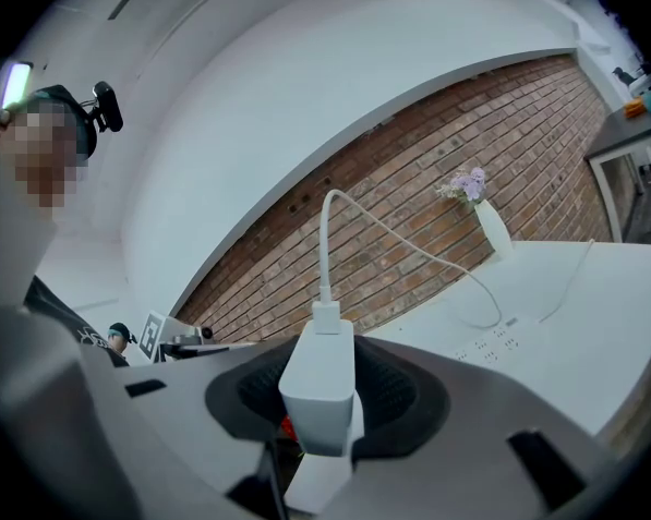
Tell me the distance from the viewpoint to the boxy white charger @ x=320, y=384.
6.7 cm
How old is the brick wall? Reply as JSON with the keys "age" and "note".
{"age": null, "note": "The photo can't show how old the brick wall is."}
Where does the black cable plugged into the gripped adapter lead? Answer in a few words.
The cable is white, not black; it runs toward the white table.
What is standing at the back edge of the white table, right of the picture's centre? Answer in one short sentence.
It is a white vase holding light purple flowers.
